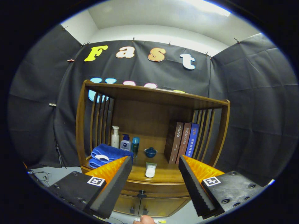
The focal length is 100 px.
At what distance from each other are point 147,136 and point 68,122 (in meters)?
1.024

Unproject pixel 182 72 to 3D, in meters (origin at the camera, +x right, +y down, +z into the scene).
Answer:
(0.354, -0.494, 0.988)

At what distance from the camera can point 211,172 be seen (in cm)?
7.4

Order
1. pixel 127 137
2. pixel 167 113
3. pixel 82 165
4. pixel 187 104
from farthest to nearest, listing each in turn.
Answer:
pixel 167 113, pixel 127 137, pixel 187 104, pixel 82 165

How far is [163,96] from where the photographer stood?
37.9cm

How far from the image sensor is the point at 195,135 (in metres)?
0.472

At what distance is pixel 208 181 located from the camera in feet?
0.181

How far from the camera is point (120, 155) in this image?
1.349ft

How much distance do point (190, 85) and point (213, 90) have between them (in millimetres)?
297

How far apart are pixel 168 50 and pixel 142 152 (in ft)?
4.069

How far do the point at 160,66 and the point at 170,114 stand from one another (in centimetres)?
67.1

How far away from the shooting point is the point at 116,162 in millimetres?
114

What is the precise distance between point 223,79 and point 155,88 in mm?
1029

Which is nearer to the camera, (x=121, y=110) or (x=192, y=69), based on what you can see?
(x=121, y=110)

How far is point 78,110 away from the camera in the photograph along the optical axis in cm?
30.4

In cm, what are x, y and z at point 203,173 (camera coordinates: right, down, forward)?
(5.6, 7.4, 7.8)

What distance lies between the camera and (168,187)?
0.963 ft

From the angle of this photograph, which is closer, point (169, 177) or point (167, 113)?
point (169, 177)

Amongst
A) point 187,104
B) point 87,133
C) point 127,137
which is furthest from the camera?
point 87,133

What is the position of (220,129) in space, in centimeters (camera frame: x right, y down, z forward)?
(27.4, 7.5, 32.4)

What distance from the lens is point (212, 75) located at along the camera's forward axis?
0.994 m

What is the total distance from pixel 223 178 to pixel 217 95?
115.6 cm
